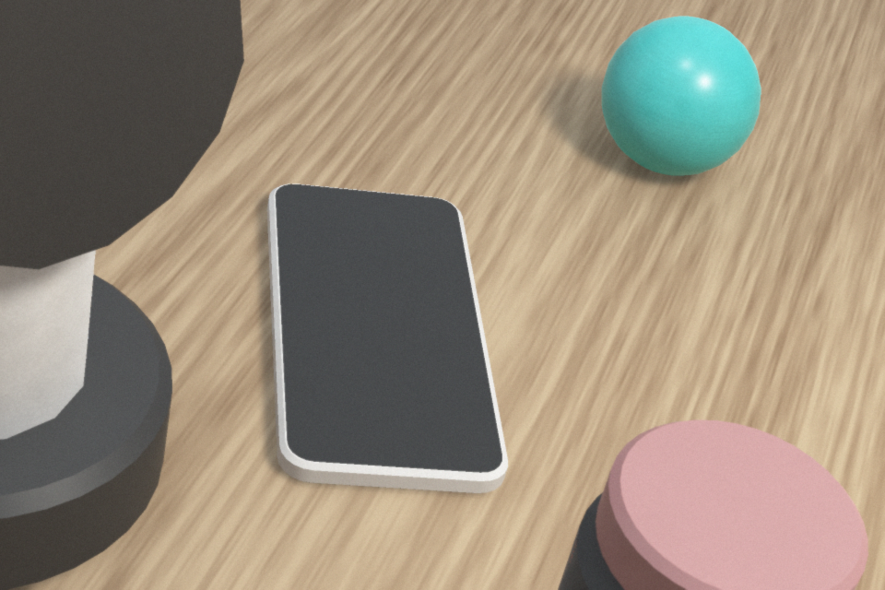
Prompt: From the camera, how far is the ball @ (680, 96)? [centimeters] Reply in plain English.
Response: From where the picture was taken, the ball @ (680, 96) is about 63.7 cm away.

Prompt: Taking pixel (53, 268) as the closer one, how much farther is the phone @ (379, 343)? [centimeters] Reply in plain English.
Response: Subtracting the depth of pixel (53, 268) from that of the phone @ (379, 343) gives 12.5 cm.

Prompt: delta depth pixel (850, 481) vs pixel (80, 376)? [centimeters] Reply in plain English.
Response: Relative to the camera, pixel (850, 481) is deeper than pixel (80, 376) by 8.9 cm.

Prompt: At what distance from the camera does pixel (30, 182) appear? [centimeters] Reply in plain English.
Response: The camera's distance to pixel (30, 182) comes out to 38.3 cm.

Prompt: Does the camera see pixel (29, 375) from a shorter distance than pixel (742, 542)?
Response: no

Prompt: How far into the scene is pixel (283, 417), counting from the camera? [centimeters] Reply in plain English.
Response: The camera is separated from pixel (283, 417) by 51.7 cm.

Prompt: Give me the direct distance from the phone @ (379, 343) to the ball @ (680, 96). [centimeters] Reply in plain English.
Response: The direct distance between the phone @ (379, 343) and the ball @ (680, 96) works out to 16.2 cm.

